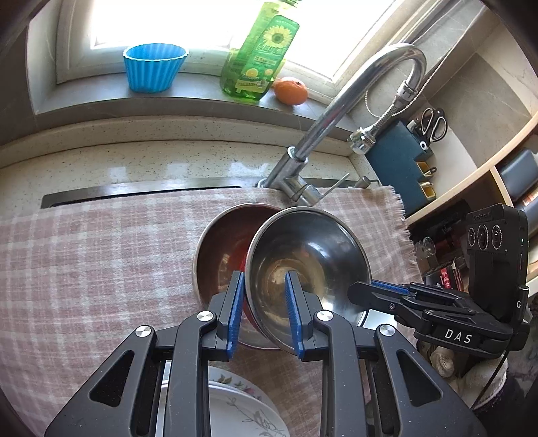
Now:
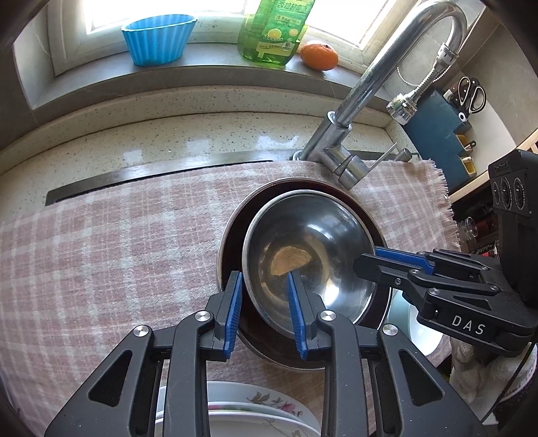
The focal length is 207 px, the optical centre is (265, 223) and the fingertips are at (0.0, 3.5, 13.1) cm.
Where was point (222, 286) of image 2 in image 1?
[198, 287]
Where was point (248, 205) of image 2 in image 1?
[217, 223]
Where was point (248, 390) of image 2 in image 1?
[213, 372]
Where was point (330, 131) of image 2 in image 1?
[289, 164]
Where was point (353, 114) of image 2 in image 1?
[310, 148]
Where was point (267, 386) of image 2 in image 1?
[230, 370]
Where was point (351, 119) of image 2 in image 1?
[310, 152]
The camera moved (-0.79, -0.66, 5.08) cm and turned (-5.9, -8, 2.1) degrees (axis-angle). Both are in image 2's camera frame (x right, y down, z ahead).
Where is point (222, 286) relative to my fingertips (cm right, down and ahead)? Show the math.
Match in image 1: (198, 287)
Lens distortion: too large to triangulate
Estimated depth ≈ 12.2 cm
Right of the camera ≈ -2.7 cm
Down from the camera ≈ 3.9 cm
From the fingertips = (right, down, depth) − fingertips = (-2.7, 3.9, 12.2) − (0.0, 3.5, 13.1) = (-2.7, 0.4, -0.9) cm
Would closing now pinch that exact spot? maybe
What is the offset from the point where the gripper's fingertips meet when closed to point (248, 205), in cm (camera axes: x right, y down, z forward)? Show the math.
Match in image 1: (217, 223)
Lens distortion: small
Corrected for the turn = (217, 223) rotated by (5.9, 8, -2.1) degrees = (246, 203)
Shift in x = 246 − 248 = -2 px, too small to triangulate
Estimated depth ≈ 13.6 cm
Right of the camera = (x − centre x) × depth ÷ focal length = (248 − 265) × 13.6 ÷ 207 = -1.1 cm
Down from the camera = (y − centre y) × depth ÷ focal length = (205 − 223) × 13.6 ÷ 207 = -1.2 cm
From the fingertips = (right, down, depth) − fingertips = (-1.1, -1.2, 13.6) − (0.0, 3.5, 13.1) = (-1.1, -4.7, 0.5) cm
Would closing now pinch that exact spot? no
